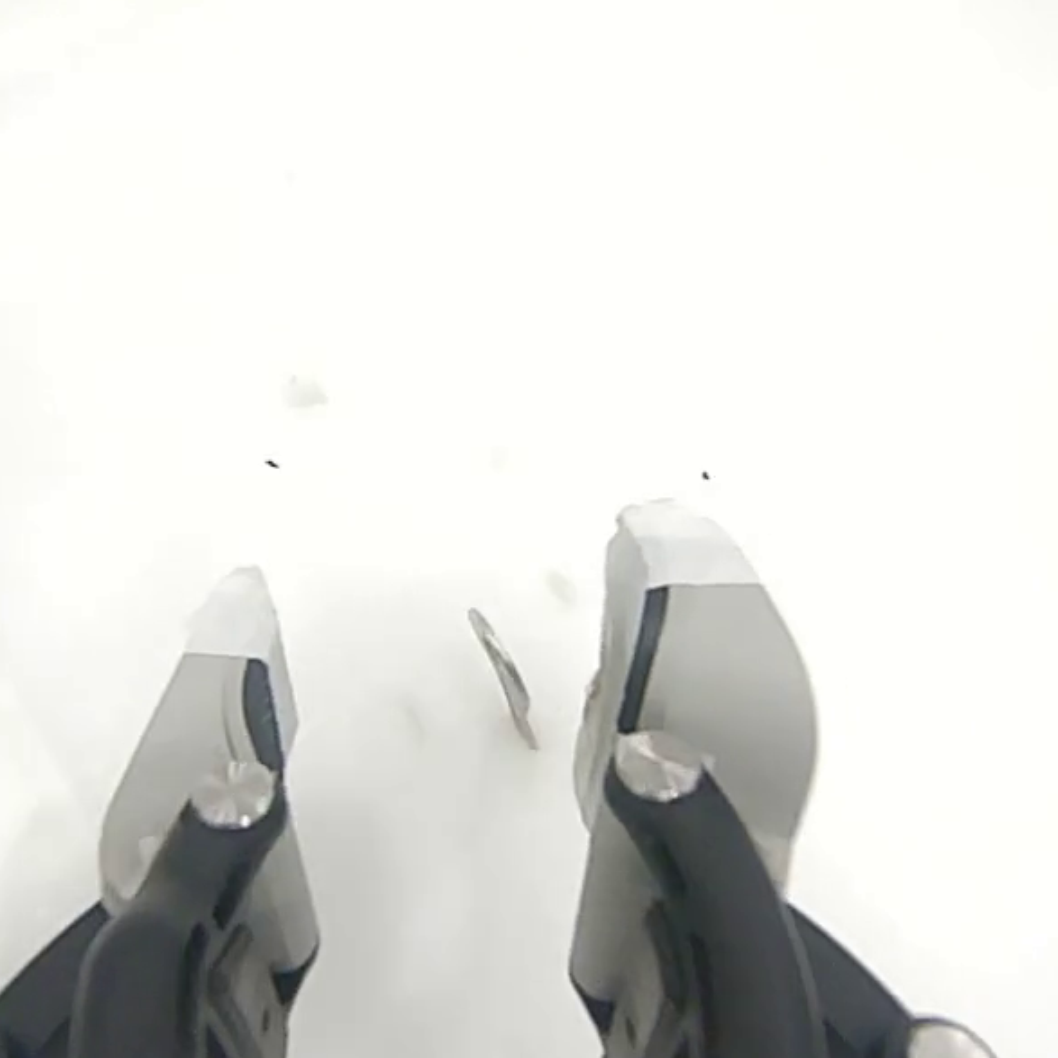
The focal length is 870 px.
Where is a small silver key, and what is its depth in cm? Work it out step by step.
Pixel: (505, 674)
Endpoints: (477, 608), (538, 745)
Size in the image = sqrt((538 - 477)^2 + (745 - 608)^2) = 150 px
Real size: about 3.0 cm
Distance from the camera = focal length * real size / size in the image = 870 * 3.0 / 150 = 17.4 cm
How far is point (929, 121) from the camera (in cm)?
22.3
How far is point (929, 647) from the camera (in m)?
0.19
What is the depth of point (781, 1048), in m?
0.06
